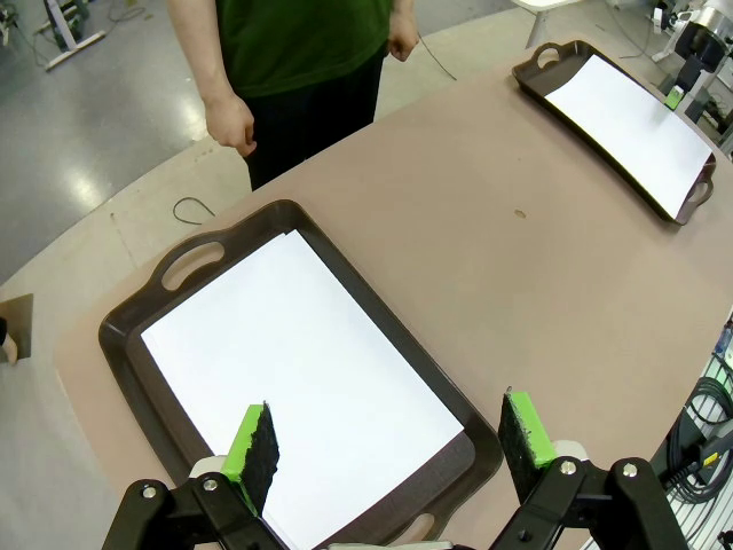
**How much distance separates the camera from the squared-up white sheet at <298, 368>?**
About 42.6 centimetres

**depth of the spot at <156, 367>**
About 41.7 centimetres

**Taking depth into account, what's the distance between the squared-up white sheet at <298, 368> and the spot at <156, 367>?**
About 16.4 centimetres

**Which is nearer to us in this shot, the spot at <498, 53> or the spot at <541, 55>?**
The spot at <541, 55>

